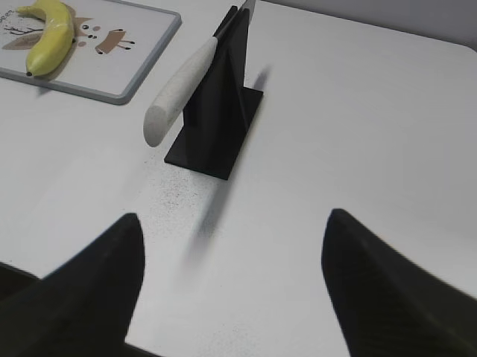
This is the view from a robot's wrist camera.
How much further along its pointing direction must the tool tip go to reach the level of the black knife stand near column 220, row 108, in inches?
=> About 11.6 inches, forward only.
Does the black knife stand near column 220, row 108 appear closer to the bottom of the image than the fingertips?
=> No.
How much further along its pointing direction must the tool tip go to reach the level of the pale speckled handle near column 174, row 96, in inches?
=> About 7.0 inches, forward only.
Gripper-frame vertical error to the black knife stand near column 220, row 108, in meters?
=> Shift 0.037 meters down.
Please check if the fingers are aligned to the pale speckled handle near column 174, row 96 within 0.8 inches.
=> no
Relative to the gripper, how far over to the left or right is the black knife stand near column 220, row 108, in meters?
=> I'd say 0.012 meters to the left.
